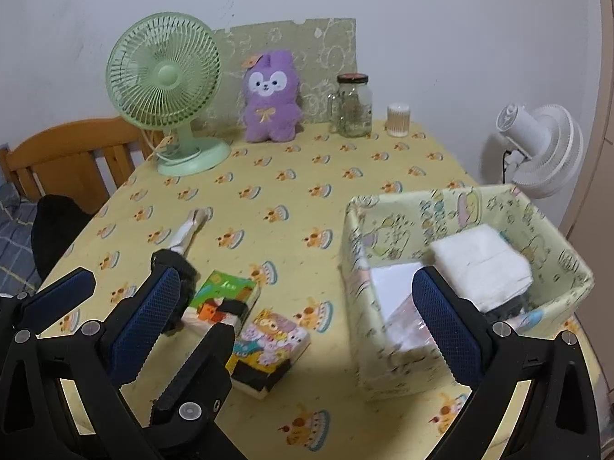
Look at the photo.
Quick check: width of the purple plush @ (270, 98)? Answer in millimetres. Best guess: 128 millimetres.
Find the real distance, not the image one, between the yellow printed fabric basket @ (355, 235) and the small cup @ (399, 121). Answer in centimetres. The distance is about 48.1 centimetres.
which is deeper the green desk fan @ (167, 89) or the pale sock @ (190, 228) The farther one is the green desk fan.
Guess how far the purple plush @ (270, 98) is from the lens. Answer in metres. Close to 0.605 metres.
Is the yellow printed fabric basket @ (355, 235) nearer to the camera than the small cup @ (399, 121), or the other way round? The yellow printed fabric basket is the nearer one.
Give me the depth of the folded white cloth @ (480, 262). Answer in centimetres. The camera is 19.9 centimetres from the folded white cloth @ (480, 262).
